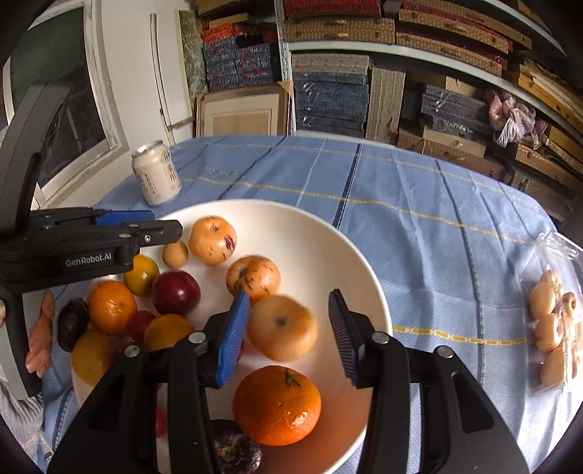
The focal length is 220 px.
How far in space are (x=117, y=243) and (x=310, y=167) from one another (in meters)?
0.308

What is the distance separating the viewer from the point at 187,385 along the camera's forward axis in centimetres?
5.2

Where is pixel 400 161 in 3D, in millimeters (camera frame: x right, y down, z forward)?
(206, -143, 354)

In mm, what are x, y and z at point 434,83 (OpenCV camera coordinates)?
(688, -734, 689)

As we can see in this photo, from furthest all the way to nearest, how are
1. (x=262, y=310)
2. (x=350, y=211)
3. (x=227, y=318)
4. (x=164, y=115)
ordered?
(x=164, y=115) > (x=350, y=211) > (x=262, y=310) > (x=227, y=318)

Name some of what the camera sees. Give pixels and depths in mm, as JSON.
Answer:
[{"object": "pale yellow apple", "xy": [282, 328], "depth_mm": 123}]

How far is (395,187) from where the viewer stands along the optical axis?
0.290 meters

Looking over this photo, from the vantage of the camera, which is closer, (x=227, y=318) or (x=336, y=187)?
(x=227, y=318)

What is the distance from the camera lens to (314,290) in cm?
17.1

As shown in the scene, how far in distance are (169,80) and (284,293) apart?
57.74 inches

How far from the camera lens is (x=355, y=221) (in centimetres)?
24.3

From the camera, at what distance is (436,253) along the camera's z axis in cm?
19.8

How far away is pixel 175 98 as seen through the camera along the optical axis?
1063 millimetres

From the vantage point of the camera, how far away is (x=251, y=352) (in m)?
0.141

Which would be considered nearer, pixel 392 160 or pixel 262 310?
pixel 262 310

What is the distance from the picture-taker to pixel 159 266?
0.198m

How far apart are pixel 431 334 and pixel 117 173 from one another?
4.446ft

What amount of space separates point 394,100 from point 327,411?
117.3cm
